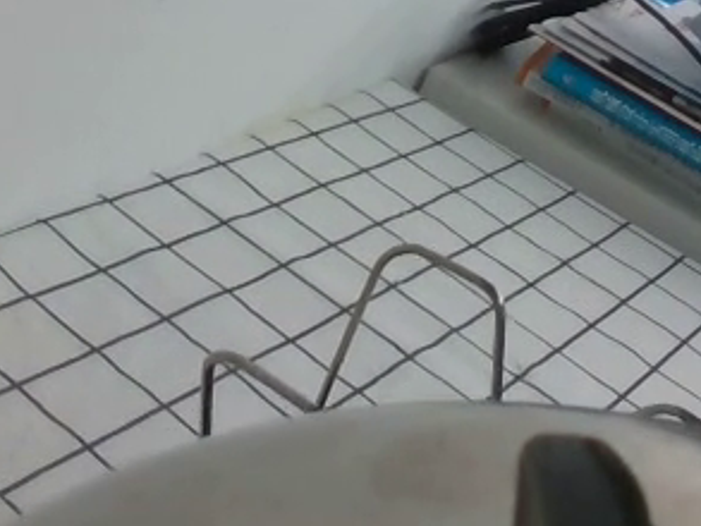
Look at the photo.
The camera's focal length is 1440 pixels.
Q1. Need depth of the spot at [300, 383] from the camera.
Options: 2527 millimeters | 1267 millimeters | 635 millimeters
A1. 635 millimeters

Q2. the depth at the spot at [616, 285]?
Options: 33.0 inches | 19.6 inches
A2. 33.0 inches

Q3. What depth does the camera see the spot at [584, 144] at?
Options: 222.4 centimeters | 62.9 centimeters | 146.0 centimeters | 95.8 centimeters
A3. 95.8 centimeters

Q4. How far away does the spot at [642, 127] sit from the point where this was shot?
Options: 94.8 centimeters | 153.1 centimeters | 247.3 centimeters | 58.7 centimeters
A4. 94.8 centimeters

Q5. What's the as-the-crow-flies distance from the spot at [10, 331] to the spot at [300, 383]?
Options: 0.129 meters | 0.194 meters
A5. 0.129 meters

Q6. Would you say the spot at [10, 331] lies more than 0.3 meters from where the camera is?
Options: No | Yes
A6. Yes

